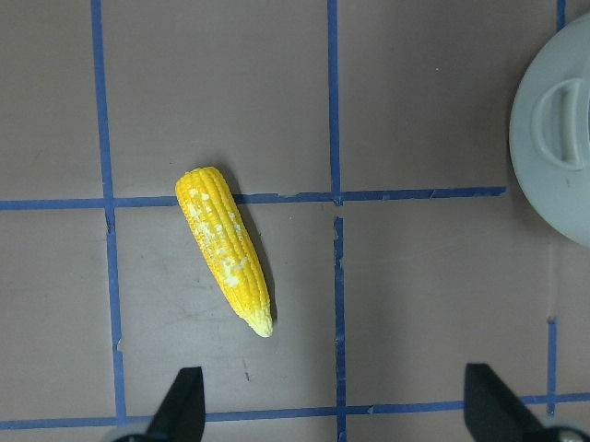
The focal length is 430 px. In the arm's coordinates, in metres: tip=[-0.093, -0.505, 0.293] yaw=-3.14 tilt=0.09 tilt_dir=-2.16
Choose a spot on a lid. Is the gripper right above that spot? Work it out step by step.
Lid: pixel (549, 140)
Where the gripper would land: (297, 265)
Offset right in the image ≈ 0.211 m
Offset up in the image ≈ 0.117 m
Image right, in the arm's axes = (cos(yaw), sin(yaw)) = (cos(-3.14), sin(-3.14)) = (-1.000, -0.002)
Image up, in the arm's axes = (-sin(yaw), cos(yaw)) = (0.002, -1.000)
Move = offset right * image right + offset up * image up = 0.211 * (-1.000, -0.002) + 0.117 * (0.002, -1.000) = (-0.211, -0.117) m
New position = tip + move = (-0.093, -0.505) + (-0.211, -0.117) = (-0.304, -0.622) m
Distance to move = sqrt((-0.211)^2 + (-0.117)^2) = 0.241 m
Lined up (within 0.02 m)? 0.241 >= 0.02, so no
